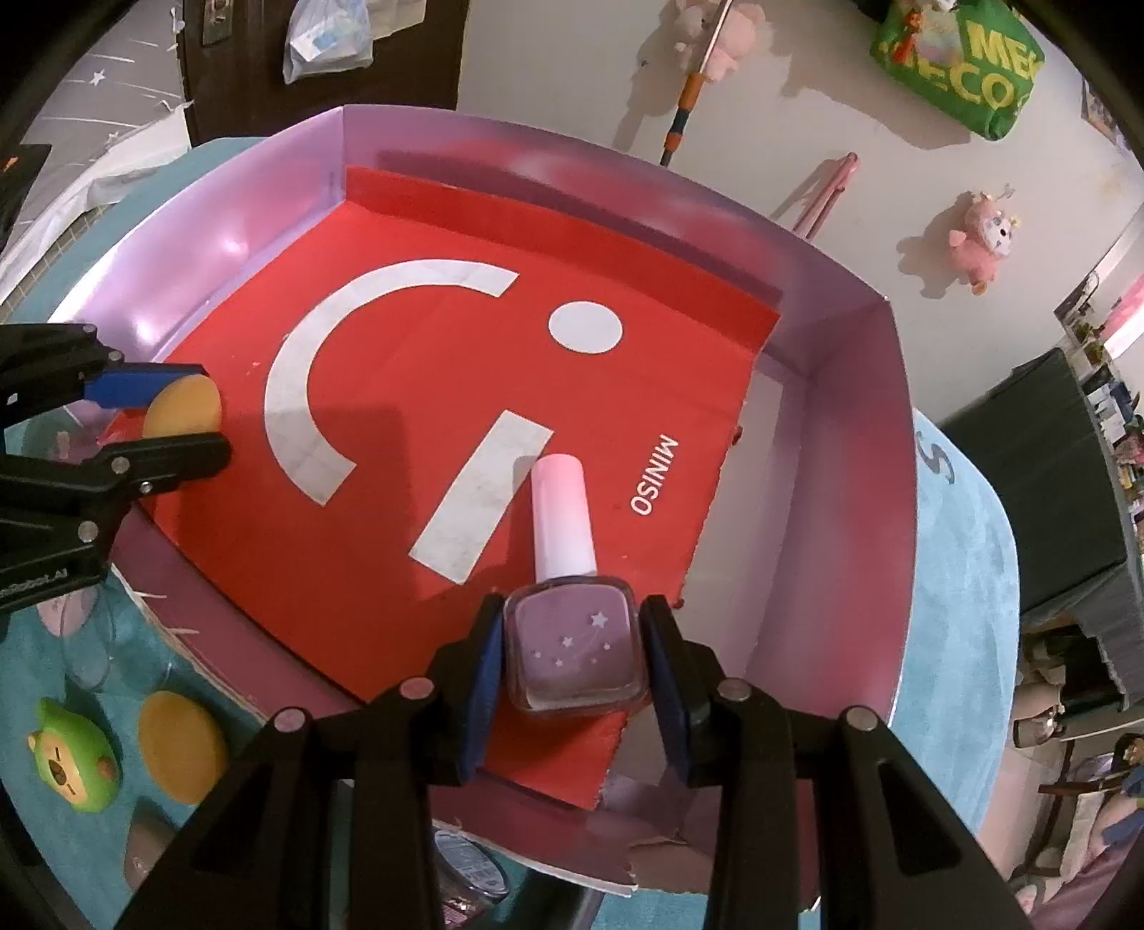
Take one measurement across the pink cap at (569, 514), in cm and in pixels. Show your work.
True size ≈ 1.7 cm
Endpoints: (533, 519), (589, 512)
Size in pixels = √((589 - 533)² + (519 - 512)²) = 56 px
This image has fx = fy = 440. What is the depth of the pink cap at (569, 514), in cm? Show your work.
Distance = focal length × true size / size in pixels = 440 × 1.7 / 56 = 13.4 cm
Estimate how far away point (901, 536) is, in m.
0.093
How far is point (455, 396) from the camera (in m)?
0.159
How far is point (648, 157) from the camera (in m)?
0.869
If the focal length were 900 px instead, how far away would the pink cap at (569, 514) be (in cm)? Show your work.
Distance = focal length × true size / size in pixels = 900 × 1.7 / 56 = 27.3 cm
